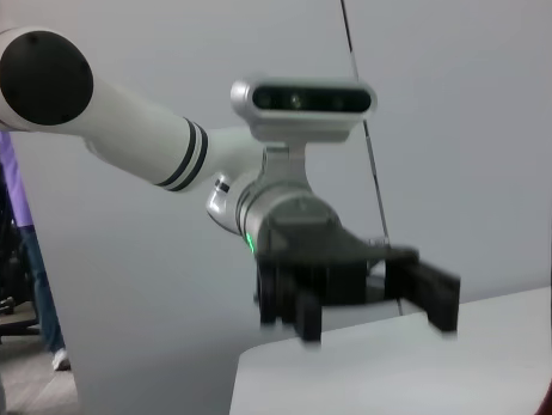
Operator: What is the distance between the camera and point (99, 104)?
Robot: 491 mm
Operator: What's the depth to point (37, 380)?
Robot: 3218 mm
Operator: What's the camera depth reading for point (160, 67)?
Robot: 839 mm
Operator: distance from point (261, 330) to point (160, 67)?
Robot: 331 mm
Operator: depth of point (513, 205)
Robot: 843 mm
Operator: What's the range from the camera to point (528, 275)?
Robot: 850 mm
